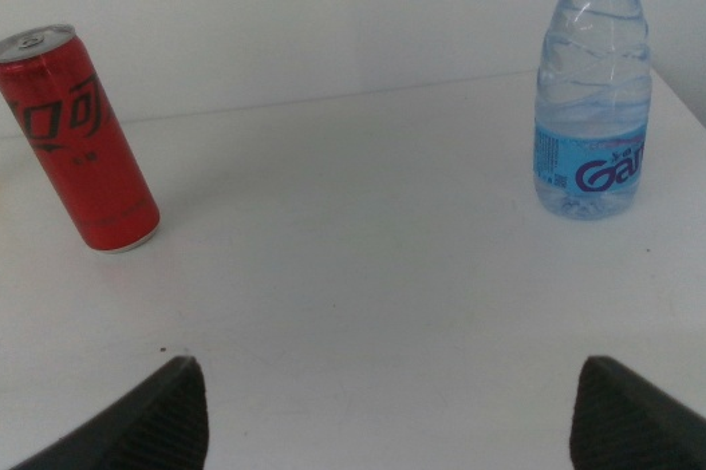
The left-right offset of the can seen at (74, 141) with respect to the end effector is 18.6 centimeters left.
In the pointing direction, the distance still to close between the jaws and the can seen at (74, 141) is 27.9 centimeters.
